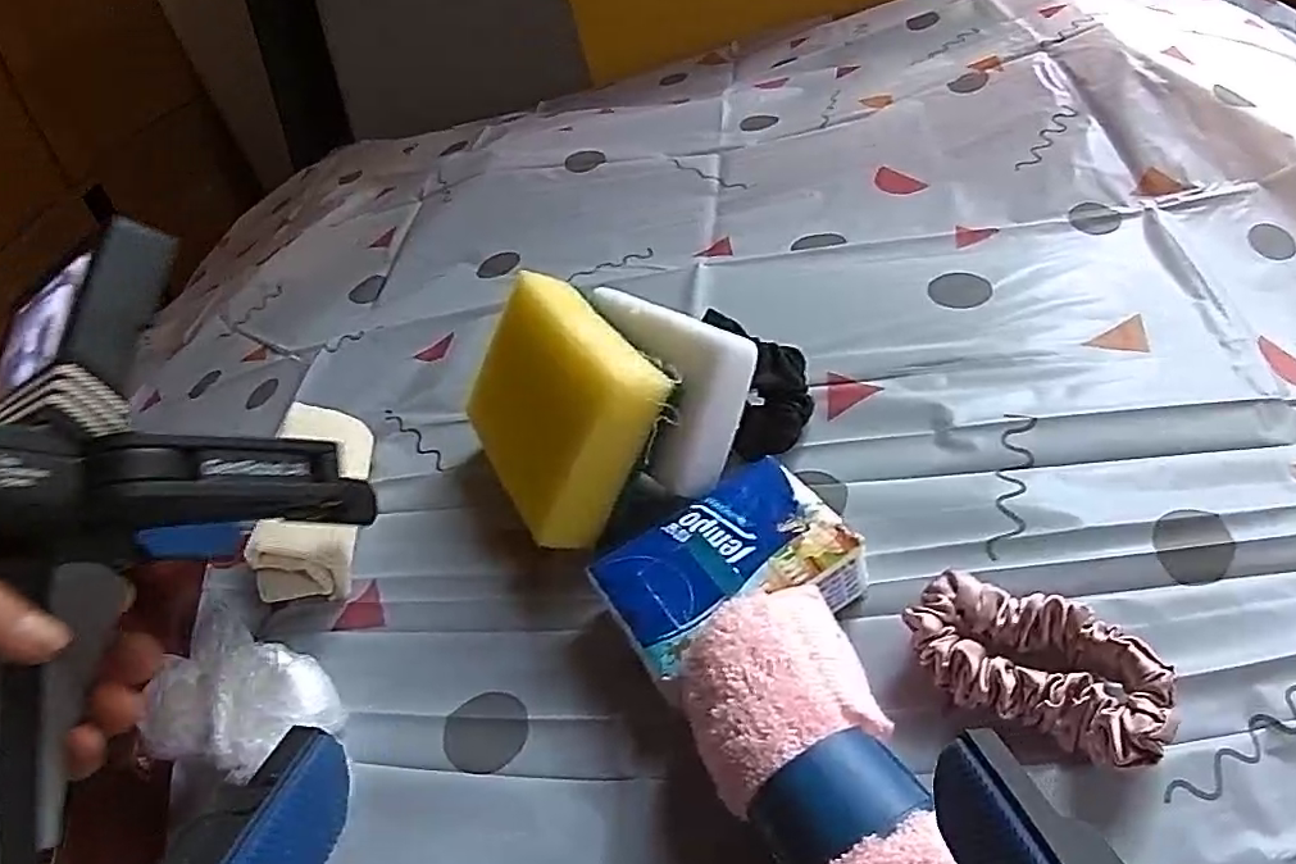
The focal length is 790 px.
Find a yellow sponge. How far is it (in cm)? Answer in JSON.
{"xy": [563, 407], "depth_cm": 26.6}
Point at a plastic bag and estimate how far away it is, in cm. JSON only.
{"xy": [228, 701], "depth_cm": 23.3}
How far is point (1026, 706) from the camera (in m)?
0.189
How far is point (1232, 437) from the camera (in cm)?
22.8
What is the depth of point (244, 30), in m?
1.125
